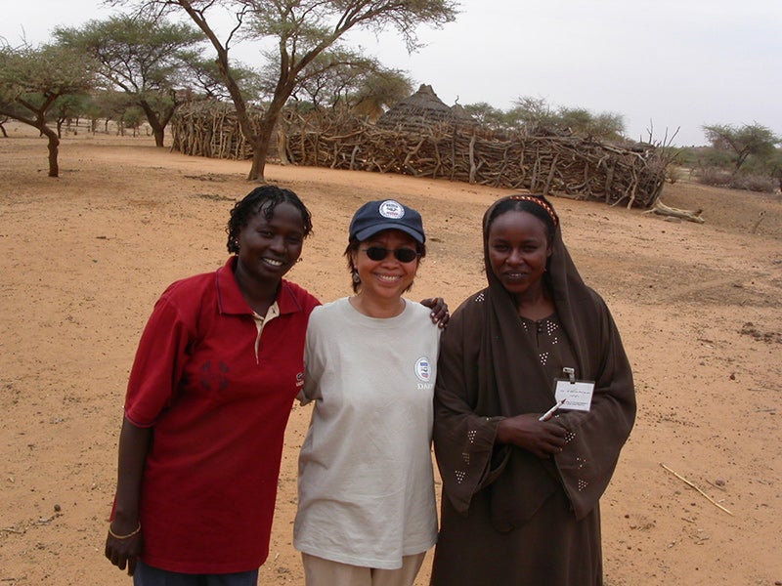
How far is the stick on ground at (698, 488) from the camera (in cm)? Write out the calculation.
Edge pixels: (660, 463), (733, 515)
Real size ~ 47.7 cm
Size in pixels = sqrt((733 - 660)**2 + (515 - 463)**2) = 90 px
Focal length ~ 670 px
Depth = focal length * real size / size in pixels = 670 * 47.7 / 90 = 355.1 cm
